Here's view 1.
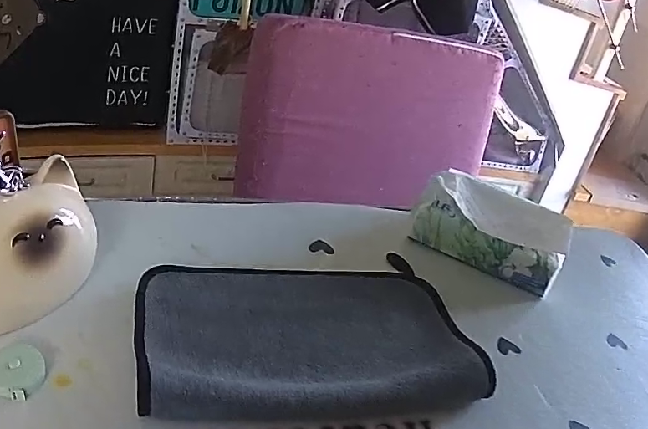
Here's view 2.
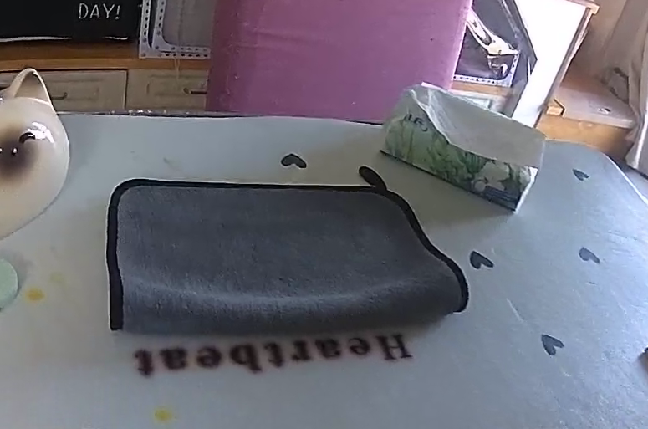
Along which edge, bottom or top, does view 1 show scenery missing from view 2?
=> Top.
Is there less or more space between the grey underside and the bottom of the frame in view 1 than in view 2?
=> Less.
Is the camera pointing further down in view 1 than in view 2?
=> No.
